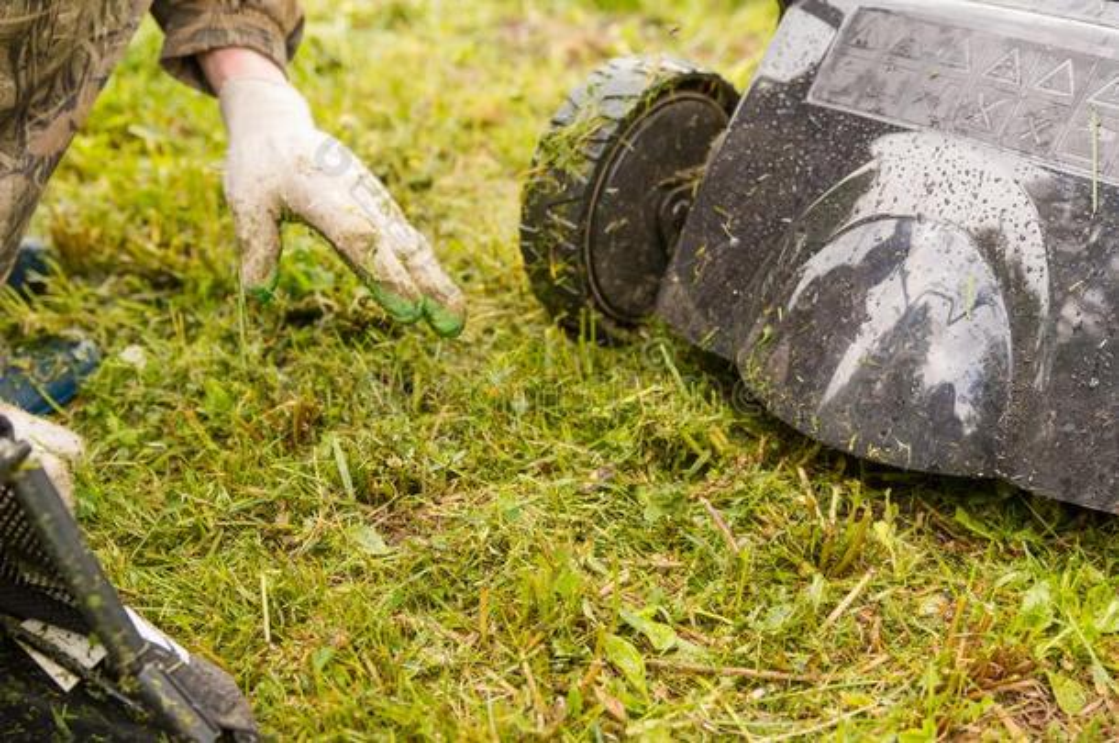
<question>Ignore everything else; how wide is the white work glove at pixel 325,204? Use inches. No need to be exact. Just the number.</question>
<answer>4</answer>
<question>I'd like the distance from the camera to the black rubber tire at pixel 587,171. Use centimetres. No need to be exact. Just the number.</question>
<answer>120</answer>
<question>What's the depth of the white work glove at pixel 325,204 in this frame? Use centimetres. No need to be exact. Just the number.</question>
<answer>114</answer>
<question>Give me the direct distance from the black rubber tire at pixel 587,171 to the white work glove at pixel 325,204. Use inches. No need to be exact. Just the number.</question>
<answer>6</answer>
